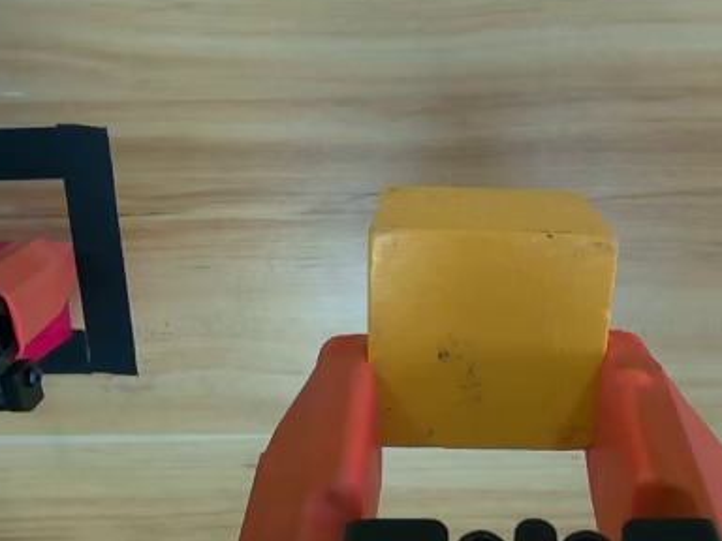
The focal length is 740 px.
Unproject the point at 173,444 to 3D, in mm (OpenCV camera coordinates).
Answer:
(-81, 76, 329)

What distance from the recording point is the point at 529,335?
122 millimetres

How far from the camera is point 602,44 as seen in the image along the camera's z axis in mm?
271

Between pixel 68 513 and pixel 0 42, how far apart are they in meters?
0.20

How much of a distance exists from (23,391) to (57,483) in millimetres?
135

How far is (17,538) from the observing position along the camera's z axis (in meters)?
0.35

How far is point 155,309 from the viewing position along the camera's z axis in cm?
31.6

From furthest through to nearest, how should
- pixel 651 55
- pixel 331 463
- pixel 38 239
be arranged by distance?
1. pixel 38 239
2. pixel 651 55
3. pixel 331 463

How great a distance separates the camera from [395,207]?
133 mm

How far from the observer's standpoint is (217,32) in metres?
0.29

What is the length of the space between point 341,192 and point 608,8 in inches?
4.79

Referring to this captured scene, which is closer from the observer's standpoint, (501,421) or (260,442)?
(501,421)

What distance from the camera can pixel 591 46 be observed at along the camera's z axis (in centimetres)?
27.2

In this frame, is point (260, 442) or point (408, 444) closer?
point (408, 444)

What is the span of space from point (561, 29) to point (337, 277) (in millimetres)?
129

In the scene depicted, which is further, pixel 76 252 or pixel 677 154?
pixel 76 252

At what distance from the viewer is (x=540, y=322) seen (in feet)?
0.40

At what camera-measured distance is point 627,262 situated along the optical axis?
0.943 ft

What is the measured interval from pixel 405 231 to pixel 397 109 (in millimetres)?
176

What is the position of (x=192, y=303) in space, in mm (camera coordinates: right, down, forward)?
(-68, 14, 313)

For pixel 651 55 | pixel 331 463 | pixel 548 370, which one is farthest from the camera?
pixel 651 55

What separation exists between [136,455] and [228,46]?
0.18 m

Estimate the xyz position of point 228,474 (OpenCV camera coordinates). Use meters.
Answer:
(-0.058, 0.090, 0.329)
